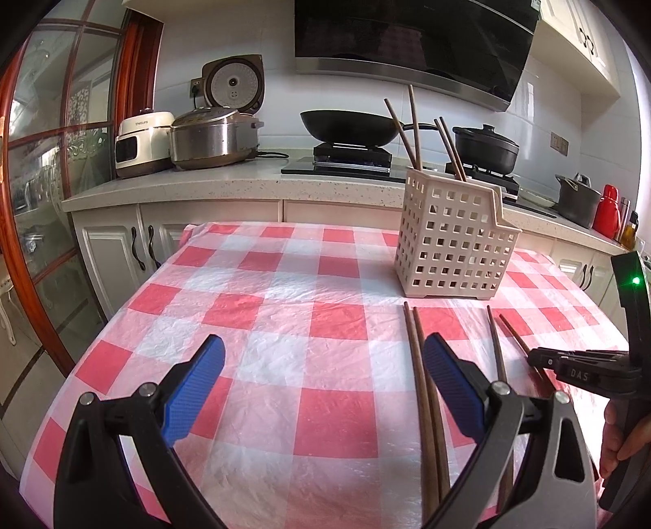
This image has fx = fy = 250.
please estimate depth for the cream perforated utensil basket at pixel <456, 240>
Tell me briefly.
Somewhere near 0.255 metres.
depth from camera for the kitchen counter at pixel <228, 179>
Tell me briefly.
Roughly 0.458 metres from the viewpoint.
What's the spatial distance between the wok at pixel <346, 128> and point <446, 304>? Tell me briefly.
Somewhere around 0.517 metres.
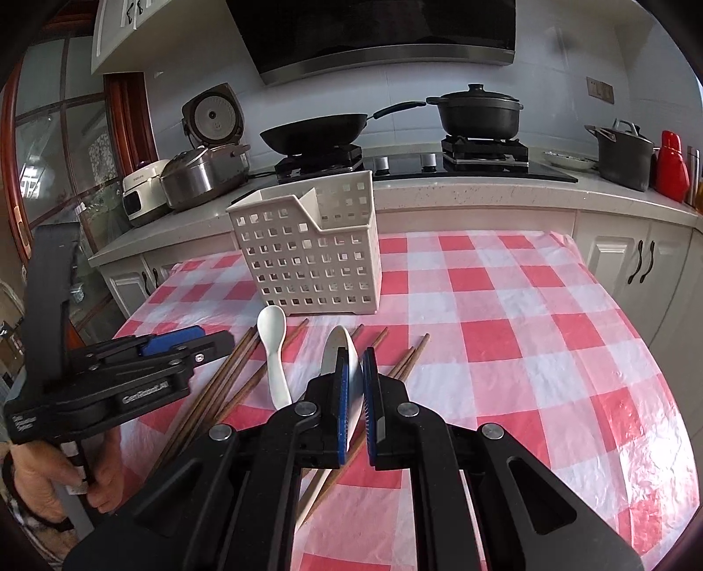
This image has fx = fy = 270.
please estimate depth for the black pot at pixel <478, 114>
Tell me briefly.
Somewhere near 0.499 metres.
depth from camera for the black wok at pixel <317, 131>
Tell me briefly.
Roughly 0.582 metres from the viewpoint.
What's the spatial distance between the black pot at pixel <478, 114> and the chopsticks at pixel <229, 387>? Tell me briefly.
Somewhere around 0.719 metres.
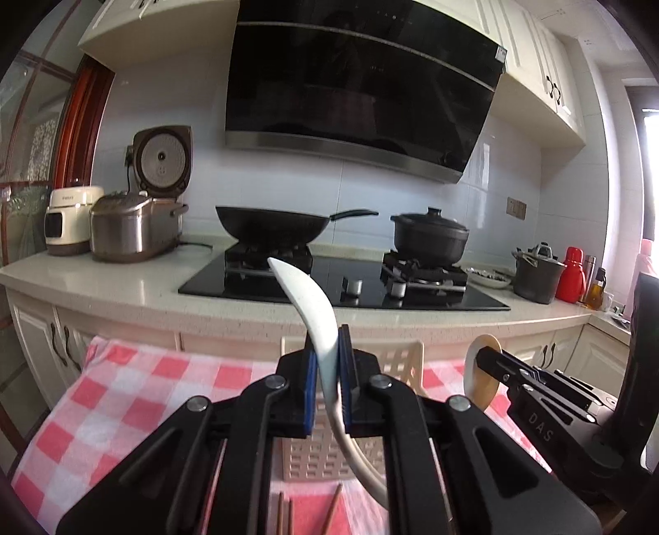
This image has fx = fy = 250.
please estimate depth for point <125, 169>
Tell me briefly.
Somewhere near 0.766 metres.
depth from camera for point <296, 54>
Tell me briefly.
Roughly 0.555 metres from the viewpoint.
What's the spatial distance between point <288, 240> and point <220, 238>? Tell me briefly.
Somewhere around 0.442 metres.
